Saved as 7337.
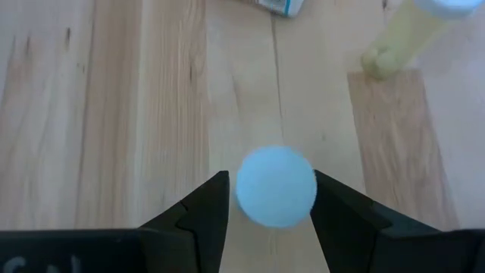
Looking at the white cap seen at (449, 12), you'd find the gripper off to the left in this shot.
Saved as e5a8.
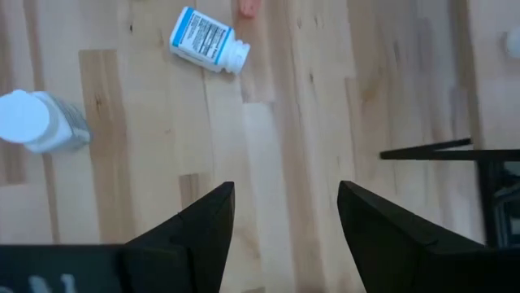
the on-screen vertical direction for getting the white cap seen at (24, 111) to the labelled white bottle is up
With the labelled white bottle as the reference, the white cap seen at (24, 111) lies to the left in the picture.
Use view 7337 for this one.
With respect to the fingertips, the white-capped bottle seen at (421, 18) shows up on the right side of the frame.
